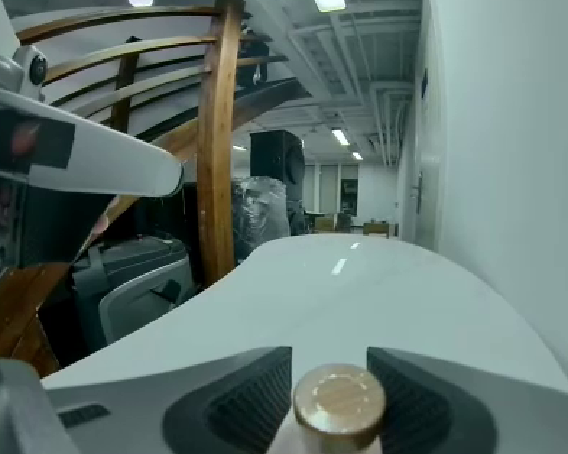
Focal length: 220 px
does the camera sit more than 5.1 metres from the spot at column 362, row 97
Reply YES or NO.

NO

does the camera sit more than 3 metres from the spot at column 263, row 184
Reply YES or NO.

NO

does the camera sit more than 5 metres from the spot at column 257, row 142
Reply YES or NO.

NO

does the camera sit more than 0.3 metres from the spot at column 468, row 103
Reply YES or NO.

YES

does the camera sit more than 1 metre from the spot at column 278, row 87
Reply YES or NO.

YES

